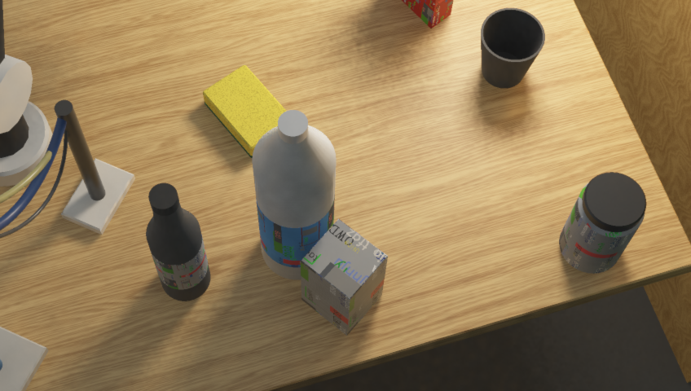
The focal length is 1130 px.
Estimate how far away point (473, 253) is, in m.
1.395
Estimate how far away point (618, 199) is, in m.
1.280
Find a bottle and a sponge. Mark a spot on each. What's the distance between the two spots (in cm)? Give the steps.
Bottle: at (293, 191), depth ≈ 116.0 cm
Sponge: at (244, 107), depth ≈ 144.2 cm
Gap across the image ≈ 13.3 cm
Depth gap = 144.2 − 116.0 = 28.2 cm
Straight-line distance = √(gap across the image² + depth gap²) = √(13.3² + 28.2²) = 31.2 cm
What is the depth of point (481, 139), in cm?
146.4
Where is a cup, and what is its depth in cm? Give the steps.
Position in the image: (509, 43)
Edge pixels: (512, 8), (512, 86)
Size in pixels = 86 − 8 = 78 px
True size ≈ 10.2 cm
Distance from the camera = focal length × true size ÷ size in pixels = 1130 × 10.2 ÷ 78 = 147.8 cm
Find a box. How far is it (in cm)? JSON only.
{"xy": [342, 276], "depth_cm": 124.2}
